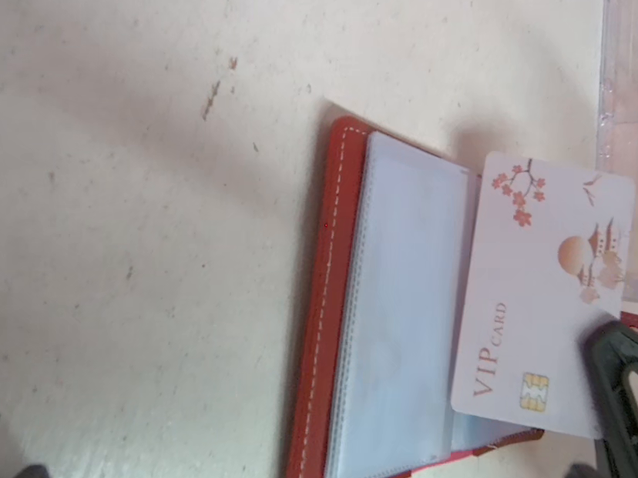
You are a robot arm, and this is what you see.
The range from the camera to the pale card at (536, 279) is 7.3 in.
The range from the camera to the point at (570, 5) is 10.6 in.
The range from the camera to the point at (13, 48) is 3.7 in.
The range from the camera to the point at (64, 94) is 3.9 in.
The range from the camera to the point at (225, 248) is 5.0 in.
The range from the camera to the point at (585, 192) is 7.2 in.
